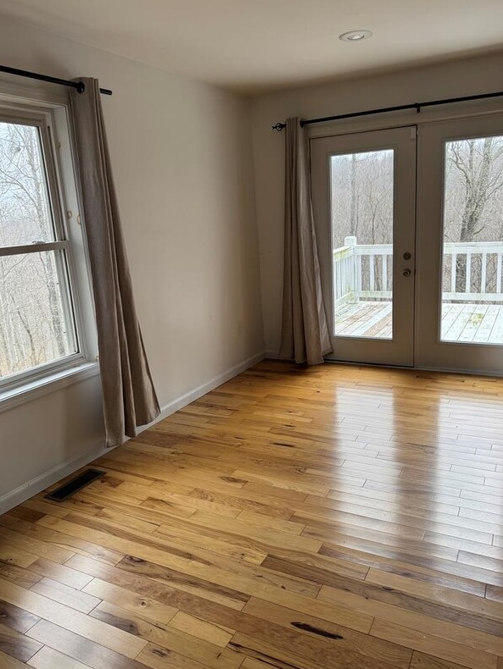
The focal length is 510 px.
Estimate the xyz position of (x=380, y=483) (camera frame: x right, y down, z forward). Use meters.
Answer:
(0.69, 0.80, 2.72)

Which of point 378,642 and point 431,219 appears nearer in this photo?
point 378,642

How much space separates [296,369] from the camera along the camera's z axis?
4.79 meters

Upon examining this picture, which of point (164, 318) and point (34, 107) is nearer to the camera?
point (34, 107)

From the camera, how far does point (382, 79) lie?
414 cm

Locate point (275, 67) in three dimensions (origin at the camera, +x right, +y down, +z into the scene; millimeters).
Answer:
(178, -1996, 3750)

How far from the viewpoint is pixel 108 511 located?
105 inches

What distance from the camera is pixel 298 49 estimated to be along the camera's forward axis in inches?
132

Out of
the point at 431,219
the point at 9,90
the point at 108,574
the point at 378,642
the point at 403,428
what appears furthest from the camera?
the point at 431,219

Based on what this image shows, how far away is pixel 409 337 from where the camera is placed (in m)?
4.55

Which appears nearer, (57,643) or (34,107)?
(57,643)

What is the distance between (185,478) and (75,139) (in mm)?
2049

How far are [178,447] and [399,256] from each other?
2517 millimetres

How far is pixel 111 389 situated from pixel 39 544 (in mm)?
953

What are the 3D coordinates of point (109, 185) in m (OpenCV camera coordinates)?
(-0.83, -0.87, 2.97)

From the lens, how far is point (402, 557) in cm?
214

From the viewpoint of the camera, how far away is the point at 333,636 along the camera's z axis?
178 centimetres

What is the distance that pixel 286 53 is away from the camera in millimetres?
3440

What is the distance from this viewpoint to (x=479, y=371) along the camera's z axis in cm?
432

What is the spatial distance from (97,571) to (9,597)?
34 centimetres

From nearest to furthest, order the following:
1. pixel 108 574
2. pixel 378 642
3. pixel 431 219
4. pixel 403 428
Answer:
pixel 378 642, pixel 108 574, pixel 403 428, pixel 431 219

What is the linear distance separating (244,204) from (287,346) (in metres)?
1.42

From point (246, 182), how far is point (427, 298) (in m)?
1.96
